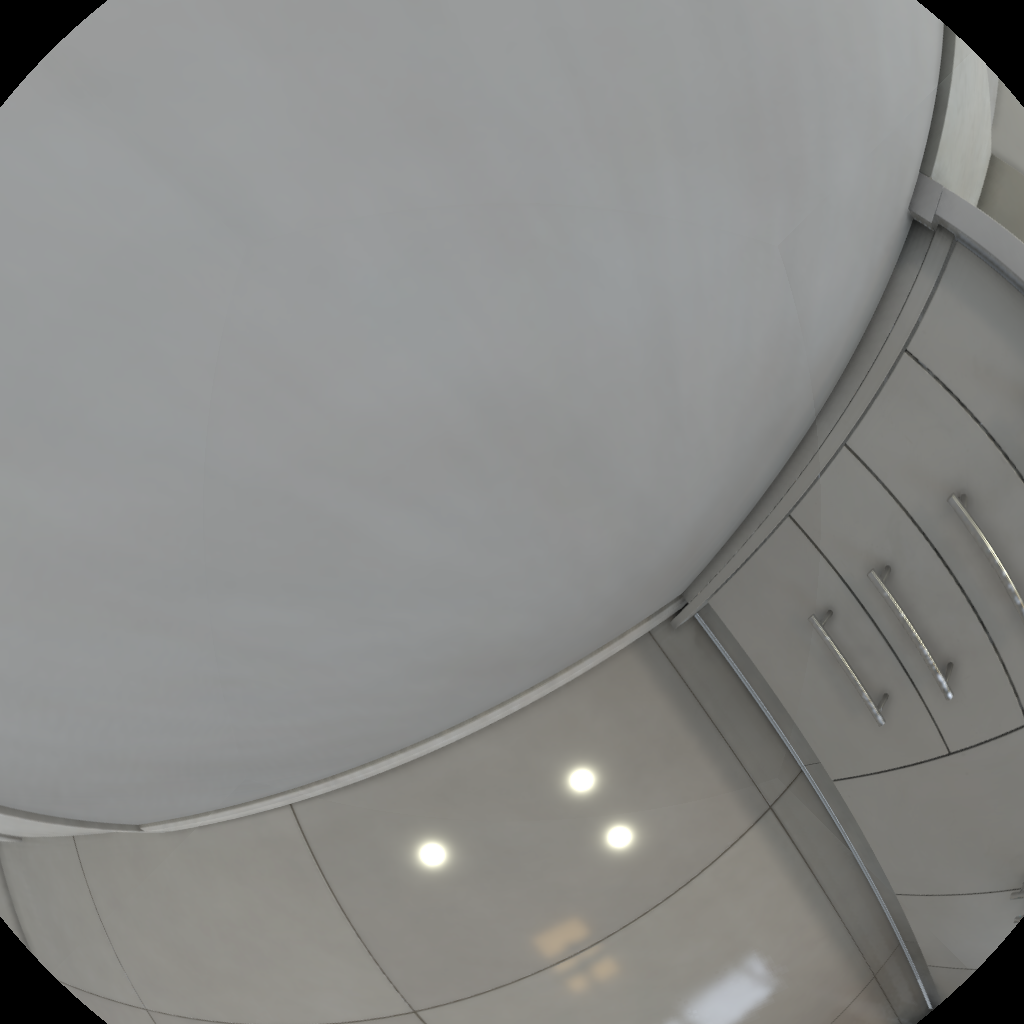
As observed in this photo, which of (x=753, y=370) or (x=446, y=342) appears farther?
(x=753, y=370)

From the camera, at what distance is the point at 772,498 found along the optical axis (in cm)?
45.0

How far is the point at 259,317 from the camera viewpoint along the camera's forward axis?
0.062 meters

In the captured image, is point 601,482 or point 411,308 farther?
point 601,482

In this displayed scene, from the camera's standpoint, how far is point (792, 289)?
145 millimetres

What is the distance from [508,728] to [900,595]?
0.651 meters

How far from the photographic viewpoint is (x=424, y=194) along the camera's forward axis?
2.37 inches

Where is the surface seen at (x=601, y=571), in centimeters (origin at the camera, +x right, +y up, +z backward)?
(7.0, -4.7, -30.0)

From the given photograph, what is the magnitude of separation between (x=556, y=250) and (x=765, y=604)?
614 mm

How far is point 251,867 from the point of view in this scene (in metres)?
0.406

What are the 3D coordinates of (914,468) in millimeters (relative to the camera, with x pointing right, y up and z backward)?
(413, 45, -250)

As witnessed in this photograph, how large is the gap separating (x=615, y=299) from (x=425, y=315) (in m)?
0.060

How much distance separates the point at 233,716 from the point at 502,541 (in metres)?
0.206

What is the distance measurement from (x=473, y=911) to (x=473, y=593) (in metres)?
0.677

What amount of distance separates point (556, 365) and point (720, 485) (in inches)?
10.08

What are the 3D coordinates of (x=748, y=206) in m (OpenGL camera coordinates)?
(0.086, 0.111, -0.094)

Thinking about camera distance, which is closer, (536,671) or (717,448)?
(717,448)

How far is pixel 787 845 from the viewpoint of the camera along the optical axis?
0.454 m

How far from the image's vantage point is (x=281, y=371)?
74mm

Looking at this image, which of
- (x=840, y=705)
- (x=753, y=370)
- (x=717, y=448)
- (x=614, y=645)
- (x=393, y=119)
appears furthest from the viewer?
(x=614, y=645)

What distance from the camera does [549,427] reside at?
0.138 meters

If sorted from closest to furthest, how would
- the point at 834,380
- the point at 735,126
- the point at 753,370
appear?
the point at 735,126 < the point at 753,370 < the point at 834,380

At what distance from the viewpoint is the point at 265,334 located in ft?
0.215
